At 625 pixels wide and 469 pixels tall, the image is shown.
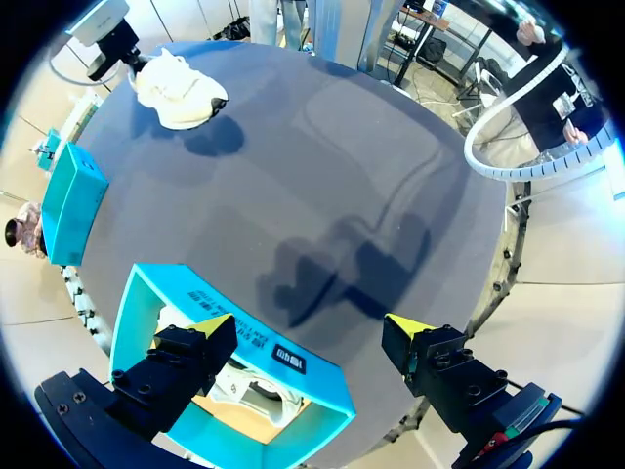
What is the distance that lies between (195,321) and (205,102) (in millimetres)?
304

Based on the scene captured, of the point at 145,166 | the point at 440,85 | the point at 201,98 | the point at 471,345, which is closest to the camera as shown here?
the point at 201,98

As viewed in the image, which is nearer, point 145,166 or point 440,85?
point 145,166

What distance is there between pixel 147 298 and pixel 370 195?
1.490ft

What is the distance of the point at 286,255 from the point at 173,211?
0.868 ft

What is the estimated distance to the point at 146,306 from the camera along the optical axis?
271 millimetres

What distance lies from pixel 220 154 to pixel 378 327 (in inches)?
18.50

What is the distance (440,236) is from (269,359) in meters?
0.388

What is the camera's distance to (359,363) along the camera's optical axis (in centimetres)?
33.7

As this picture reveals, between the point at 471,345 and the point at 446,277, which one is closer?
the point at 446,277

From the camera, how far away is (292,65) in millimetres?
420

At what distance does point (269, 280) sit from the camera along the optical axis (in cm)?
35.4

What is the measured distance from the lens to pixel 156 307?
30.7 centimetres

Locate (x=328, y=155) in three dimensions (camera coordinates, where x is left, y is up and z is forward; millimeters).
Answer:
(-35, 164, 385)

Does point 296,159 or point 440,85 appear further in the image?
point 440,85

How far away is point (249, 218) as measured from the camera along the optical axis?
1.204 ft

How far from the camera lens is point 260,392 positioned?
27.8cm

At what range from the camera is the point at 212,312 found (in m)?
0.265

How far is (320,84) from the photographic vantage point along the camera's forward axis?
41.0cm

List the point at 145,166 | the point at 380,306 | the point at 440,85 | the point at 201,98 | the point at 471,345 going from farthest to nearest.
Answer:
the point at 440,85 > the point at 471,345 > the point at 145,166 > the point at 380,306 > the point at 201,98

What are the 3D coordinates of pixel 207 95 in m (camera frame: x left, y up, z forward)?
(0.153, 0.214, 0.223)

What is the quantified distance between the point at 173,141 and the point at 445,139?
68.7 cm

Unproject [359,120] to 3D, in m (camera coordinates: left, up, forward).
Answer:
(-0.109, 0.264, 0.397)
